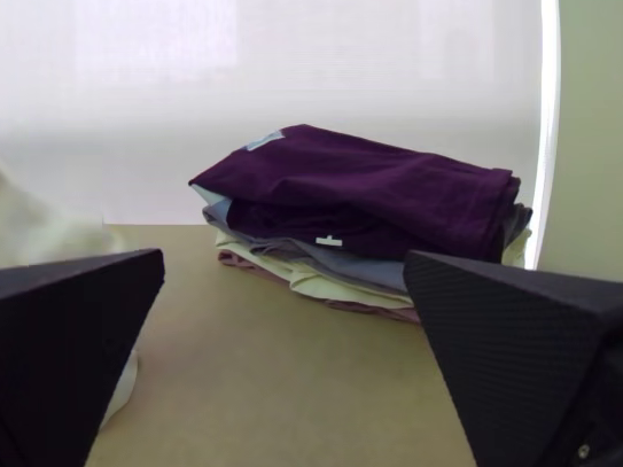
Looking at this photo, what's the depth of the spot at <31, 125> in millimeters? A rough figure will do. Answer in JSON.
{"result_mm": 555}
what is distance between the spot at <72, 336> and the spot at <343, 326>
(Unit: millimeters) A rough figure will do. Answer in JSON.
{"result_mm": 293}
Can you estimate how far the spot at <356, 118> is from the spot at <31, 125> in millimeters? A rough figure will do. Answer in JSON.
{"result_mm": 576}
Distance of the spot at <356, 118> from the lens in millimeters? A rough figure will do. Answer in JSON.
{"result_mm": 613}
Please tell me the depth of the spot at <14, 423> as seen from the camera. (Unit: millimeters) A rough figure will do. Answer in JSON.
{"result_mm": 46}
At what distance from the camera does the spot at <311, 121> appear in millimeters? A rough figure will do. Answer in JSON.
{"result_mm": 607}
